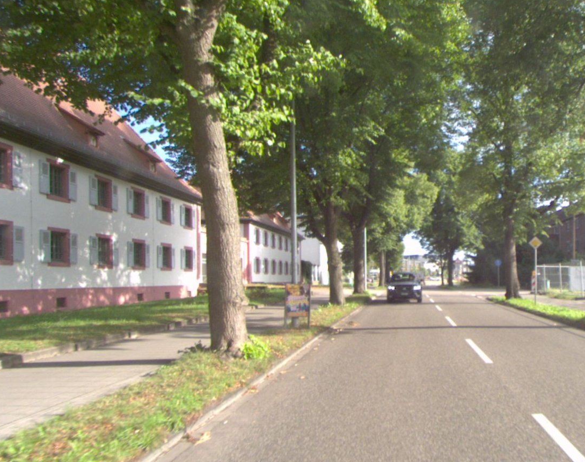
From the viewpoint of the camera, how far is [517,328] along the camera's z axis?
12819 millimetres

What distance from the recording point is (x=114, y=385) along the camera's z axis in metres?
7.56

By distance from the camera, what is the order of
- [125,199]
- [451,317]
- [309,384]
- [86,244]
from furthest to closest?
[125,199]
[86,244]
[451,317]
[309,384]

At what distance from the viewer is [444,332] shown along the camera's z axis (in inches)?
485

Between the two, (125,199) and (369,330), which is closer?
(369,330)

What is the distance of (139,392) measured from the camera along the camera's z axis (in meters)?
6.77

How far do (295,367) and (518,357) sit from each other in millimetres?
4202

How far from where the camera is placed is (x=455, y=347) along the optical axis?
9.85m

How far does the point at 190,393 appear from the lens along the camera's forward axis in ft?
21.7

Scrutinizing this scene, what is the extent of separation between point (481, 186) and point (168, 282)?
20.4m

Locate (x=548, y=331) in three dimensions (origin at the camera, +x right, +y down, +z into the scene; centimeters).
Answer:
(698, 269, 1190)

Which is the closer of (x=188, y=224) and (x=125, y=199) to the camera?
(x=125, y=199)

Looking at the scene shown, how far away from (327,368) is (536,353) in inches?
166

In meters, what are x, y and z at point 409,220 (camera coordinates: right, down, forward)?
(14.36, -1.24, 56.66)

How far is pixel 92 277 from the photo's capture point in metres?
26.3

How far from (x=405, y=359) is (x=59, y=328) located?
9.23m

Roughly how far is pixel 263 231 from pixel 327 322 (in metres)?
39.1

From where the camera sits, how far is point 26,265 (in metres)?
22.4

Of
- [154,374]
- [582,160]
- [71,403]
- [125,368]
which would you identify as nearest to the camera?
[71,403]

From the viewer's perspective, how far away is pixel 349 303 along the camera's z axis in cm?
2318

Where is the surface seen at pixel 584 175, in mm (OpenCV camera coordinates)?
(14869, -2963, 22549)

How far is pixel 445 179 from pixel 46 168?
142 ft

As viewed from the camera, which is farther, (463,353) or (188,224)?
(188,224)
